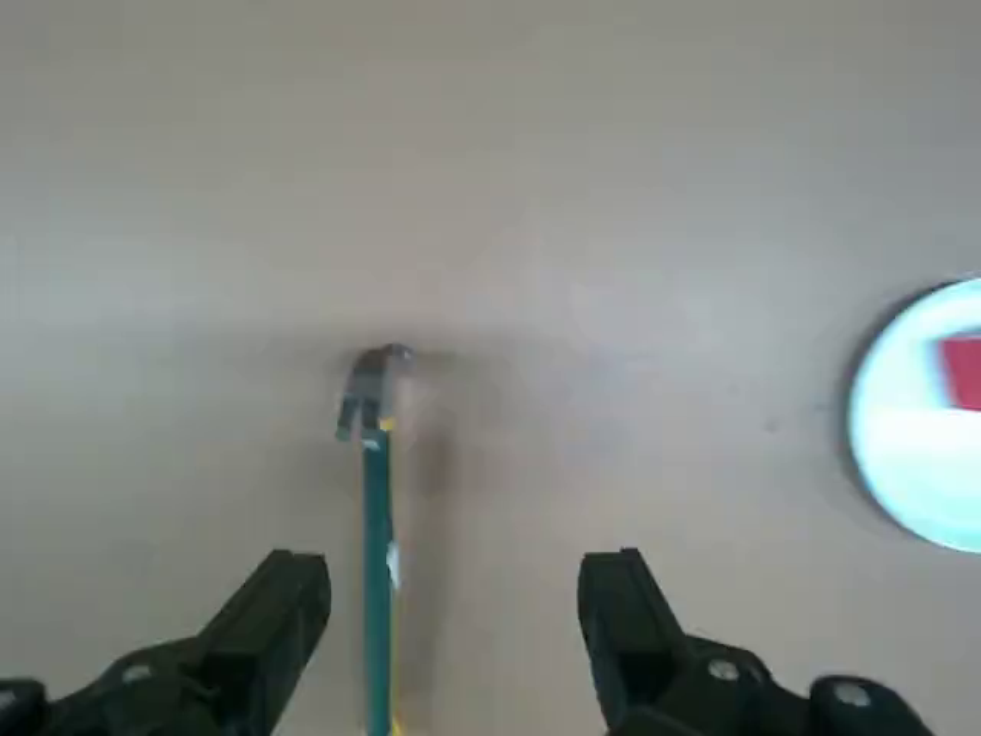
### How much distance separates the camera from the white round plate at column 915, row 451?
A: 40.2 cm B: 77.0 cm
A

